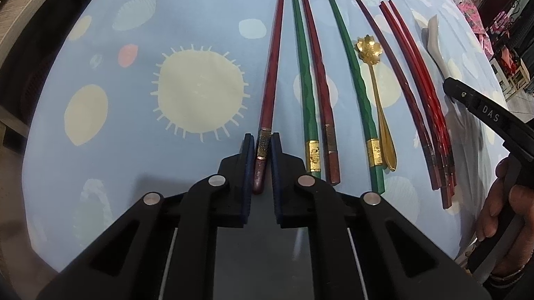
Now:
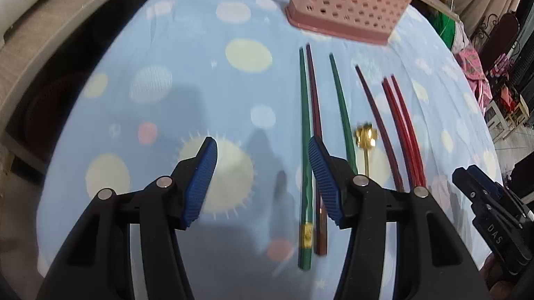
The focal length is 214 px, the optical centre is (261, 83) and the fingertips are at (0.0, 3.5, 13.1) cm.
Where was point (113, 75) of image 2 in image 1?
[97, 14]
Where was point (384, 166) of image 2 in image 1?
[393, 83]
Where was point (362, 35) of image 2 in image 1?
out of view
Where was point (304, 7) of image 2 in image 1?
out of view
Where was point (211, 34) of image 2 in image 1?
out of view
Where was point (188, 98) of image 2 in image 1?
[171, 18]
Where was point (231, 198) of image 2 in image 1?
[220, 116]
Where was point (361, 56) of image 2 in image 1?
out of view
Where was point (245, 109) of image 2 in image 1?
[232, 23]
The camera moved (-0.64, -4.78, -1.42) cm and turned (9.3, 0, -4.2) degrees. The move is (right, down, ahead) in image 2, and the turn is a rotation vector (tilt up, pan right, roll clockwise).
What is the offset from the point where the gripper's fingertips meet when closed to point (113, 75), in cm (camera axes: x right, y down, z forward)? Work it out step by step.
Match in image 1: (97, 14)
Lens distortion: too large to triangulate
Depth by eye ≈ 19.1 cm
Right of the camera ≈ -16.0 cm
Down from the camera ≈ -0.9 cm
Offset = (right, down, depth) - fingertips = (-16.0, -0.9, 19.1) - (0.0, 3.5, 13.1) = (-16.0, -4.4, 6.0) cm
Would closing now pinch that exact spot? no
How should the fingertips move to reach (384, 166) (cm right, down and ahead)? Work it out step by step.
Match in image 1: (393, 83)
Lens distortion: too large to triangulate
Depth by eye ≈ 17.6 cm
Right of the camera ≈ 12.3 cm
Down from the camera ≈ 8.3 cm
Offset = (right, down, depth) - fingertips = (12.3, 8.3, 17.6) - (0.0, 3.5, 13.1) = (12.3, 4.8, 4.5) cm
Would closing now pinch that exact spot? no
